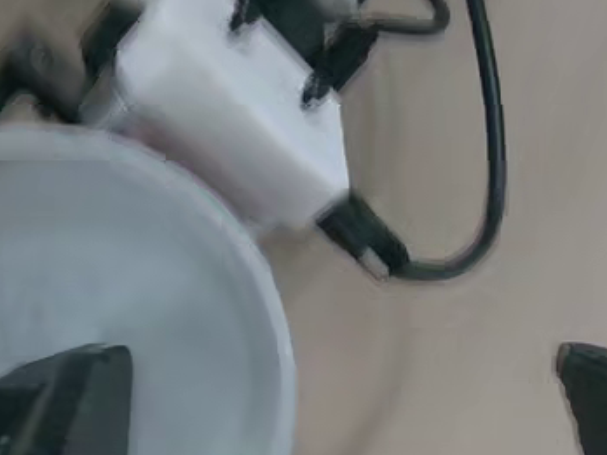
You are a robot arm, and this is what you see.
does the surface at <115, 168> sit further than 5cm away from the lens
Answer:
yes
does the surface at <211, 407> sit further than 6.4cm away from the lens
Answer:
yes
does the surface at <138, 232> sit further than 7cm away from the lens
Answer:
yes
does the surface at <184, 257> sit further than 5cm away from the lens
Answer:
yes
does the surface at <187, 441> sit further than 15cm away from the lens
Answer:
no
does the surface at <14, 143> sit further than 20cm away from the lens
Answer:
no
